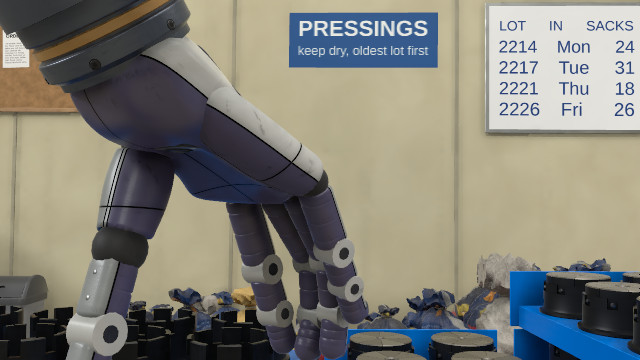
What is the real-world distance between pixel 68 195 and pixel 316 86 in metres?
1.473

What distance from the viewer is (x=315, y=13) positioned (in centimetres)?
328.9

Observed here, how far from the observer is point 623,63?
10.509 feet

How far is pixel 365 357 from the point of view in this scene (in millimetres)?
802

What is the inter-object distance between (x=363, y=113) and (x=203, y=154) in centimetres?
303.7

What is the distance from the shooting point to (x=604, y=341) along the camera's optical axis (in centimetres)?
75.5

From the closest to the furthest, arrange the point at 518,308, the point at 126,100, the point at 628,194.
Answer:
the point at 126,100
the point at 518,308
the point at 628,194

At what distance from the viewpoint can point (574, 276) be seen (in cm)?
92.8

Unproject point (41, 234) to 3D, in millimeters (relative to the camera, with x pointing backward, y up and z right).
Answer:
(-3304, -296, -1515)

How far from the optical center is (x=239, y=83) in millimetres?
3293

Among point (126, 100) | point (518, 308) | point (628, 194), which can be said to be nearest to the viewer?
point (126, 100)

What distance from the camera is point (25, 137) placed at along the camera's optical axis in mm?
3327

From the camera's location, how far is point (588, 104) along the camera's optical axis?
3.202 meters

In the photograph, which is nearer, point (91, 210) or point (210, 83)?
point (210, 83)

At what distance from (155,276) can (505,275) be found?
188.2cm

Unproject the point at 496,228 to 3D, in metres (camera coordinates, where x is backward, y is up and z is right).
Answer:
(-3.213, -0.257, 0.934)

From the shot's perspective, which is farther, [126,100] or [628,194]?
[628,194]

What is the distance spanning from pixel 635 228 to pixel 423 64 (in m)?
1.407

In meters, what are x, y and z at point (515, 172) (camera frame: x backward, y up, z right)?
(-3.220, 0.040, 1.037)

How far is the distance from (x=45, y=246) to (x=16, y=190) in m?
0.347

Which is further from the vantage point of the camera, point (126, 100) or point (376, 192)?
point (376, 192)

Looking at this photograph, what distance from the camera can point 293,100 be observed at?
327.9 centimetres

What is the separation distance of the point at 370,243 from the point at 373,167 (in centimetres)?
40.6
